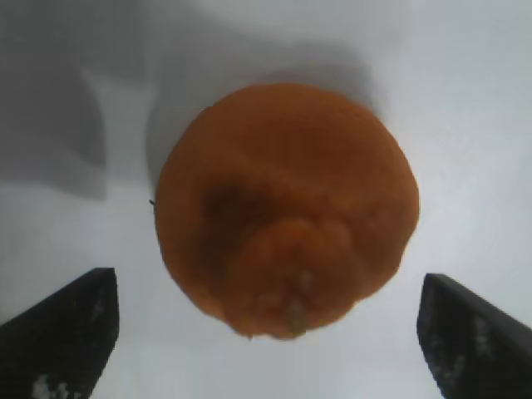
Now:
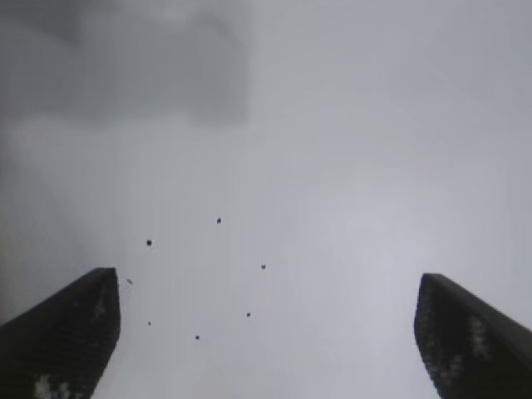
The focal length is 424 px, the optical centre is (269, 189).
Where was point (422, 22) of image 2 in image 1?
out of view
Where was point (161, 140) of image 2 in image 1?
out of view
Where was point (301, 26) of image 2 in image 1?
out of view
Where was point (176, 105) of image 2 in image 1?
out of view
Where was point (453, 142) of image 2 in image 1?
out of view
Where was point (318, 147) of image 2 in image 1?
out of view
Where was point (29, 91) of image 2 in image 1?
out of view
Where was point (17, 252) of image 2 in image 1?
out of view
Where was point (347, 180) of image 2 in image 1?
out of view
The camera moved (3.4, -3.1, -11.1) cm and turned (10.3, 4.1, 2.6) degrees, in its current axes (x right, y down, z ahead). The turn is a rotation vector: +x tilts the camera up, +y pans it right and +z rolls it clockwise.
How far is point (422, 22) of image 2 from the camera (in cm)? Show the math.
Same point in image 1: out of view, so can't triangulate
Depth ≈ 25.7 cm
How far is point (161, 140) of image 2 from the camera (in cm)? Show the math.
Same point in image 1: out of view, so can't triangulate
Depth ≈ 25.9 cm
